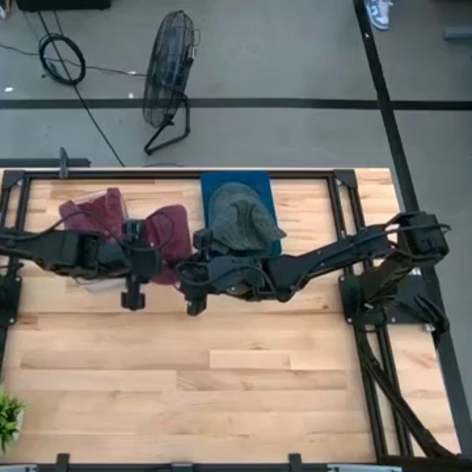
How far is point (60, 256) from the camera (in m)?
0.700
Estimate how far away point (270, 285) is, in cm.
77.0
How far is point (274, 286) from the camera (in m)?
0.763
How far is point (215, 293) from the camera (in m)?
0.827
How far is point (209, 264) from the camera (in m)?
0.844
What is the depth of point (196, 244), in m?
0.825
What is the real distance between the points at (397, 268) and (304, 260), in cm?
18.4
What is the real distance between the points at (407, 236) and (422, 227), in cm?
2.9
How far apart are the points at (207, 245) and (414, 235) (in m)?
0.362
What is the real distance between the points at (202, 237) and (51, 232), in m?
0.285
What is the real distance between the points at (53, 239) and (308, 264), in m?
0.447
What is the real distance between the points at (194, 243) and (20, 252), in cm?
32.4
